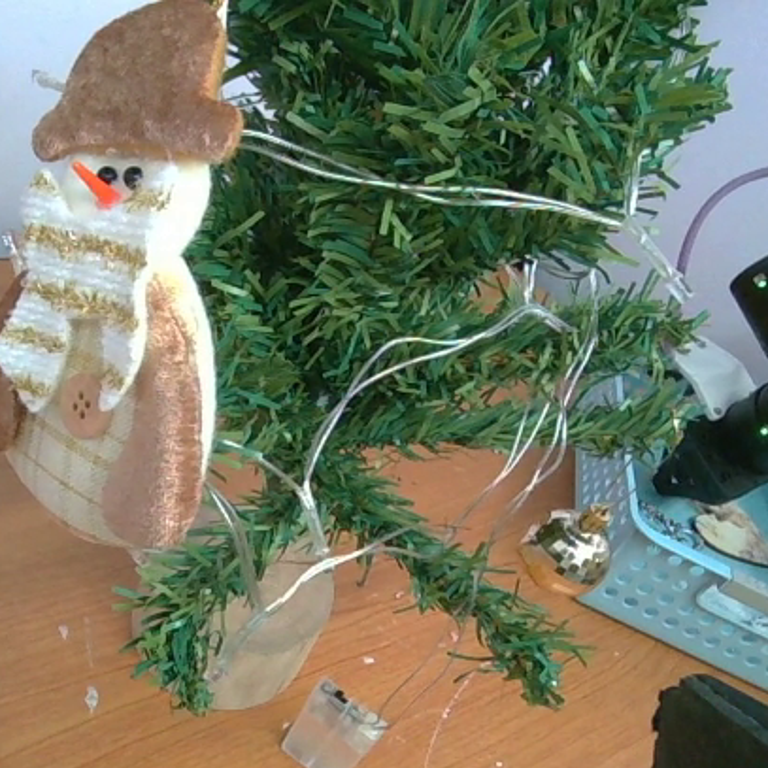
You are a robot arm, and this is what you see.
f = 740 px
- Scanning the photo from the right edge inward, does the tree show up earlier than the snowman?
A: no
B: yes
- B
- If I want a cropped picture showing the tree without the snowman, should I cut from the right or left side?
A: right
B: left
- B
